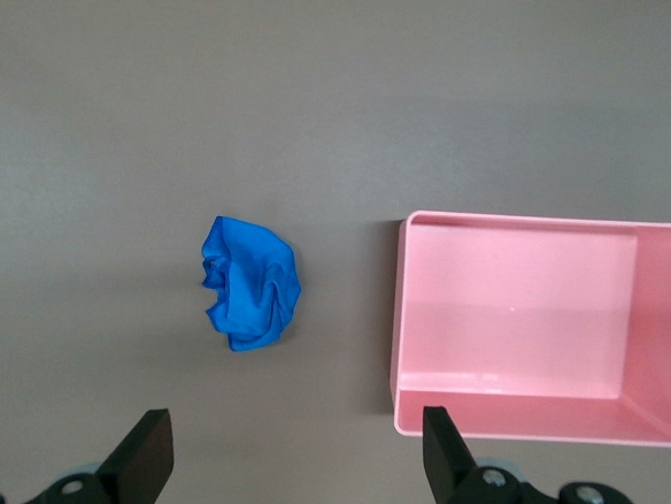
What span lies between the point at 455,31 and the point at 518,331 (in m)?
0.38

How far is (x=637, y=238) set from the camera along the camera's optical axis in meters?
0.56

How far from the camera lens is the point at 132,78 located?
541 mm

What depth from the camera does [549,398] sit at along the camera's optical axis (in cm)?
57.7

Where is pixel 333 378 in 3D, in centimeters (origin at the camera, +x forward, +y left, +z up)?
(57.8, 0.2, -16.4)

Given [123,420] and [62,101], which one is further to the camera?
[123,420]

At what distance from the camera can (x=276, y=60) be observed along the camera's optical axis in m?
0.54

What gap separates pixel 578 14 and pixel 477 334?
1.349 feet

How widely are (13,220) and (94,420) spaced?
280 millimetres

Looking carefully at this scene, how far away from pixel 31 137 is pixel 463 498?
63.7cm

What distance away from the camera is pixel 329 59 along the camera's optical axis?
54.3 cm

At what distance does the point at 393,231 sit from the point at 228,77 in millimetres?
279

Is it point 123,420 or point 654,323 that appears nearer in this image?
point 654,323

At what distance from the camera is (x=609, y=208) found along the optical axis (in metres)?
0.56

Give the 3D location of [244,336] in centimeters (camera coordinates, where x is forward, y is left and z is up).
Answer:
(54.5, 11.2, -10.4)

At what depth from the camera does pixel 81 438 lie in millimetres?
580

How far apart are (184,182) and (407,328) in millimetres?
337

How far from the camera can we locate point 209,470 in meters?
0.59

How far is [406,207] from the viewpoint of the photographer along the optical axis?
56.0 centimetres

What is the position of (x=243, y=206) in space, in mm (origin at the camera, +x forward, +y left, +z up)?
(559, 116, 57)
